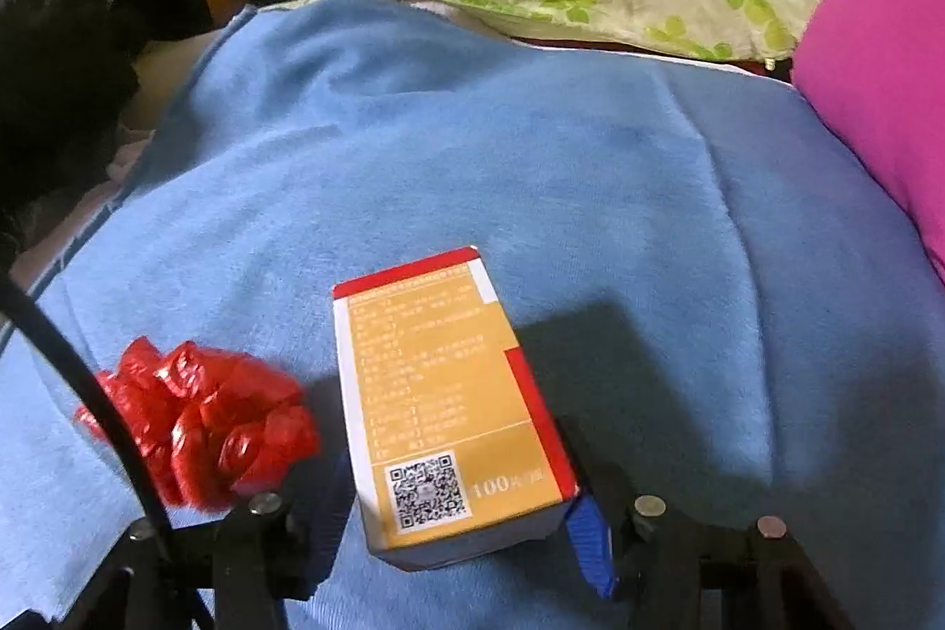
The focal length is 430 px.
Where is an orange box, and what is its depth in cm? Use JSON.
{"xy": [462, 467], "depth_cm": 9.0}
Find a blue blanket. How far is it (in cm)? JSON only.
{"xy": [711, 286], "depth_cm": 16.3}
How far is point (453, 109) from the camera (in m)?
0.30
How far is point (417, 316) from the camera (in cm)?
11.7
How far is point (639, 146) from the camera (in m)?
0.24
